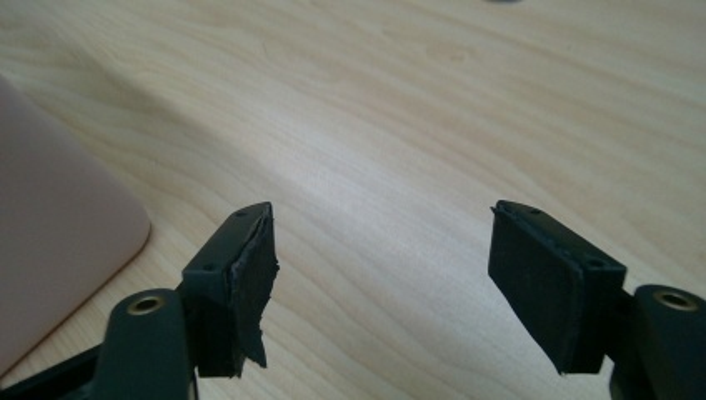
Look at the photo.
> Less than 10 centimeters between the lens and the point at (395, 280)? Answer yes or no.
No.
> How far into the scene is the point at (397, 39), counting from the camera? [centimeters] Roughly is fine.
Around 27 centimeters.
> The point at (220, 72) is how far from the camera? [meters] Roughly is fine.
Around 0.27 meters.
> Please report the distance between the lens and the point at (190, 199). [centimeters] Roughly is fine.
Around 21 centimeters.
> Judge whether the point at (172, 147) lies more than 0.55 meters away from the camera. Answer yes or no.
No.
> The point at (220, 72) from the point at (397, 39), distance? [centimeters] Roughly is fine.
Around 13 centimeters.
